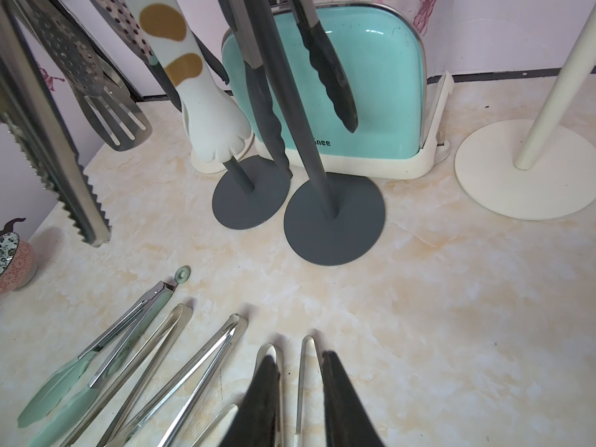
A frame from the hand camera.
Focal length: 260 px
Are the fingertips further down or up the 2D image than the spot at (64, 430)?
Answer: Up.
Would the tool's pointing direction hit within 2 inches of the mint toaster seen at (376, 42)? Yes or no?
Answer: No.
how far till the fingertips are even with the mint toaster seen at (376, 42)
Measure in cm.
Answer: 20.3 centimeters.
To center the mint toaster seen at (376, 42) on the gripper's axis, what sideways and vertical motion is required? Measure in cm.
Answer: 6.5 centimeters right, 11.7 centimeters up.
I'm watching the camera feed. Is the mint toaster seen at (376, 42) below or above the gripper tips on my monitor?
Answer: Above.
